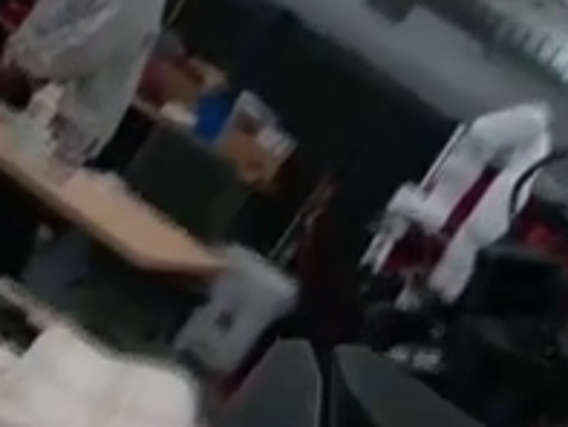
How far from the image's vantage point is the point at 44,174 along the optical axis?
7.624 ft

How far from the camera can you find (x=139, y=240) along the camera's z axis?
2349 millimetres

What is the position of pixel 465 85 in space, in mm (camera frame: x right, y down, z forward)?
(942, -669, 4955)

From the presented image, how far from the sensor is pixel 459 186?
8.840 ft

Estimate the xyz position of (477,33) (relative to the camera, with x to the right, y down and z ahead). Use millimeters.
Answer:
(1007, -945, 4983)

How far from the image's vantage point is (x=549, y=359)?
55.3 centimetres

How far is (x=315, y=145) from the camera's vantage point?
4941mm

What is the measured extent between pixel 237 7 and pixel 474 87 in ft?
4.373

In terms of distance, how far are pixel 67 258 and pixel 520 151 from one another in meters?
1.321

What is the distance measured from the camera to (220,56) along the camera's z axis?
504.3cm

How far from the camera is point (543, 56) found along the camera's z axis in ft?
16.238

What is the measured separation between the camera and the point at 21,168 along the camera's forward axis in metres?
2.251

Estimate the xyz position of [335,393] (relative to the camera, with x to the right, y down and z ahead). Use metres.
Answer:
(0.005, 0.019, 0.097)

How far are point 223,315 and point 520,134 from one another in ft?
8.695

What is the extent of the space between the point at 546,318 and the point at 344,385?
56.1 centimetres

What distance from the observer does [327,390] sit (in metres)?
0.098
